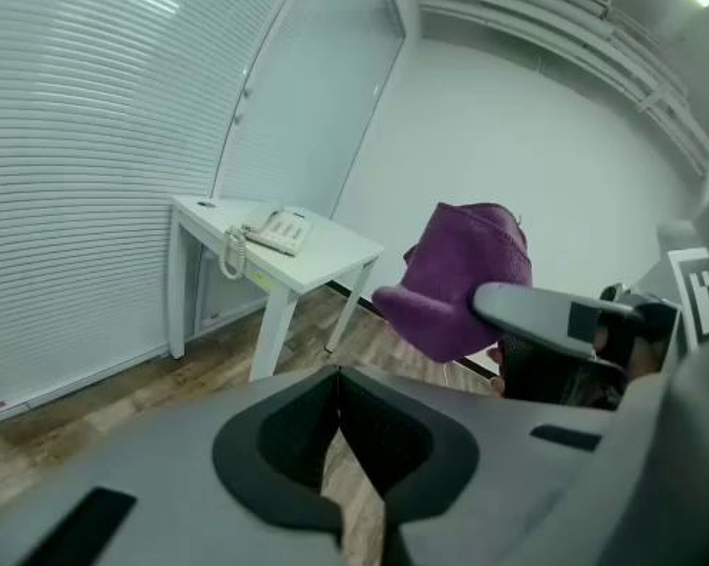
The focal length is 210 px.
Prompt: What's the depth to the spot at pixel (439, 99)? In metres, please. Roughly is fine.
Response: 1.24 meters

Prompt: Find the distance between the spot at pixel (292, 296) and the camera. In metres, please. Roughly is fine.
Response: 0.48 meters

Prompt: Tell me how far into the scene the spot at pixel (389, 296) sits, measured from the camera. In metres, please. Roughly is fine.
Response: 0.16 meters

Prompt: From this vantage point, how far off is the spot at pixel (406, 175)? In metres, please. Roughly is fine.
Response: 1.46 meters

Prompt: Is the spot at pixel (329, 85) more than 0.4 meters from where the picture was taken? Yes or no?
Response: Yes

